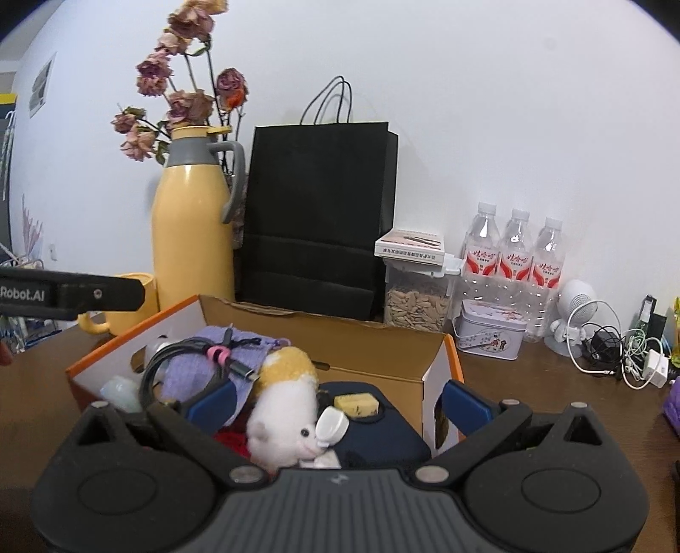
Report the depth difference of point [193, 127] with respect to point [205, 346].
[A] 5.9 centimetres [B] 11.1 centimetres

B

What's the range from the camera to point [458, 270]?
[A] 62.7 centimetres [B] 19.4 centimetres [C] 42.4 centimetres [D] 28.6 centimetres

C

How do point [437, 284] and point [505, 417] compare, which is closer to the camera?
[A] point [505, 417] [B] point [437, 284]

A

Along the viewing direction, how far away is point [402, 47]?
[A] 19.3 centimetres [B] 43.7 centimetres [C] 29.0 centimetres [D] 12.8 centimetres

B

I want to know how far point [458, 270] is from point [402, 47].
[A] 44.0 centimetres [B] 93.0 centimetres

A

